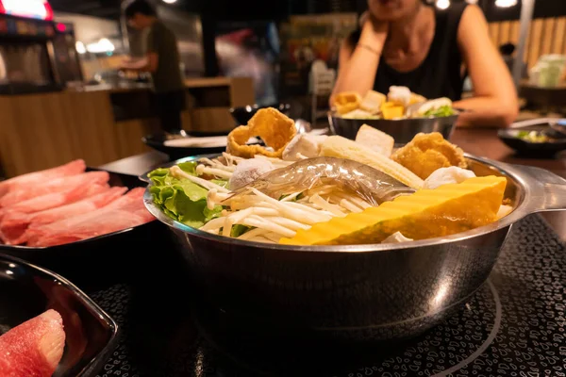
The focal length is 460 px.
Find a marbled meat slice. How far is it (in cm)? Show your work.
Pixel: (94, 221)
Endpoints: (27, 242), (144, 206)
Size in pixels = √((144 − 27)² + (242 − 206)²) = 122 px
Real size ≈ 8.5 cm
Depth = focal length × real size / size in pixels = 460 × 8.5 / 122 = 32.0 cm
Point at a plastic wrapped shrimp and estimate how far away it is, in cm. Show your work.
Pixel: (326, 176)
Endpoints: (234, 191), (413, 189)
Size in pixels = √((413 − 234)² + (191 − 189)²) = 179 px
Real size ≈ 10.2 cm
Depth = focal length × real size / size in pixels = 460 × 10.2 / 179 = 26.2 cm
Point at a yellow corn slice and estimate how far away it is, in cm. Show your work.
Pixel: (369, 159)
Endpoints: (324, 140), (423, 182)
Size in pixels = √((423 − 324)² + (182 − 140)²) = 108 px
Real size ≈ 6.8 cm
Depth = focal length × real size / size in pixels = 460 × 6.8 / 108 = 29.0 cm
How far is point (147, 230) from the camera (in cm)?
29.0
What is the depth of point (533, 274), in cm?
29.4
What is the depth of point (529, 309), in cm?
26.3
